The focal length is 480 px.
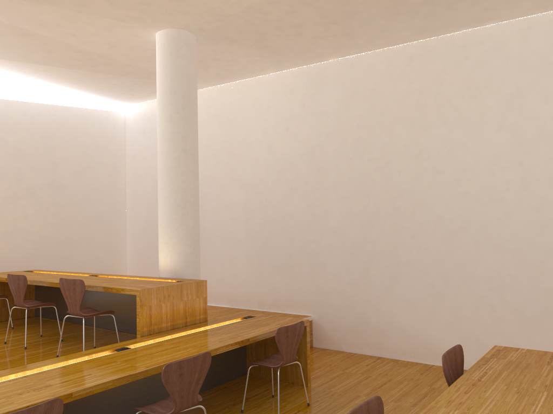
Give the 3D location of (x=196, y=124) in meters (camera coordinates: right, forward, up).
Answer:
(-0.85, 5.06, 0.87)

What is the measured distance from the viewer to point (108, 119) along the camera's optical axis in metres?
7.91

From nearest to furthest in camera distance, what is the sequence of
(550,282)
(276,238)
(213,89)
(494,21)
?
1. (550,282)
2. (494,21)
3. (276,238)
4. (213,89)

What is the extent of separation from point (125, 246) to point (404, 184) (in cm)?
494

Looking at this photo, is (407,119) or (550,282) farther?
(407,119)

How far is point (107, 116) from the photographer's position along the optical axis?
790cm

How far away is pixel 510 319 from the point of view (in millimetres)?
4540

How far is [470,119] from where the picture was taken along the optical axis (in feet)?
15.7

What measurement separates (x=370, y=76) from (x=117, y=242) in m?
4.92

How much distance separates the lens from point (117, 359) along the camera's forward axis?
3162mm

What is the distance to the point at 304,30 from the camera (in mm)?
4981

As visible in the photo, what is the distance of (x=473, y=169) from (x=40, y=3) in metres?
4.42

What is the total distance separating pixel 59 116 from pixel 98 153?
2.68ft

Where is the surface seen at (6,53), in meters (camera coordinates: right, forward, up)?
(-3.17, 5.61, 1.81)

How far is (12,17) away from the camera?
15.5 feet

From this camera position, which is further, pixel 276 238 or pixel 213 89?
pixel 213 89

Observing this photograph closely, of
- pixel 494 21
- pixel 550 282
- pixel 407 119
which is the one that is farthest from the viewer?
pixel 407 119

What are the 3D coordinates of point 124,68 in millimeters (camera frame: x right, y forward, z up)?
(-1965, 6191, 1791)

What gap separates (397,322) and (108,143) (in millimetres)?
5406

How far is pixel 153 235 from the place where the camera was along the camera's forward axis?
25.1 feet

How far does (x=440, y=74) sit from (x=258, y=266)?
3235 mm

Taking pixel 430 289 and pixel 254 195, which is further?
pixel 254 195

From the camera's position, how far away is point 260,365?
3697mm
